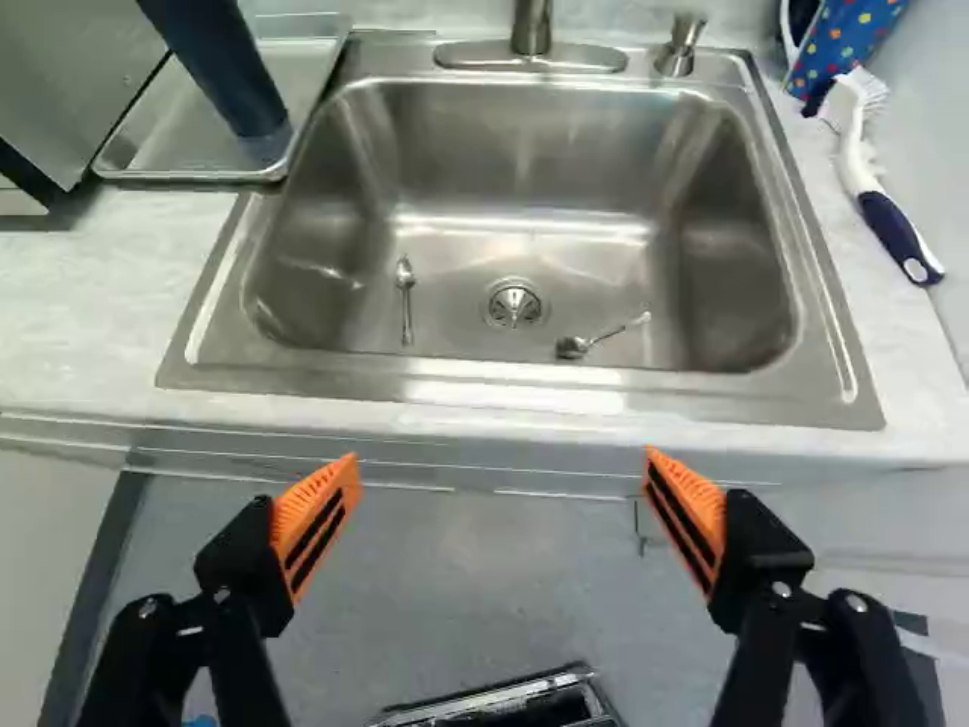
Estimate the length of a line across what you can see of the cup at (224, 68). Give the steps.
Physical size ≈ 7.5 cm
Opposite edges: (198, 87), (256, 46)
Apparent size = √((256 − 198)² + (87 − 46)²) = 71 px
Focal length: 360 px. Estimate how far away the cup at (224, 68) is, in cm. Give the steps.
Distance from the camera = focal length × physical size ÷ apparent size = 360 × 7.5 ÷ 71 = 38.0 cm
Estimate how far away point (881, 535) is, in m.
0.369
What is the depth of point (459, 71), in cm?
48.3
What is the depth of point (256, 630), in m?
0.095
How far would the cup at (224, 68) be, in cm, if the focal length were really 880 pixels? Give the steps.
Distance from the camera = focal length × physical size ÷ apparent size = 880 × 7.5 ÷ 71 = 93.0 cm
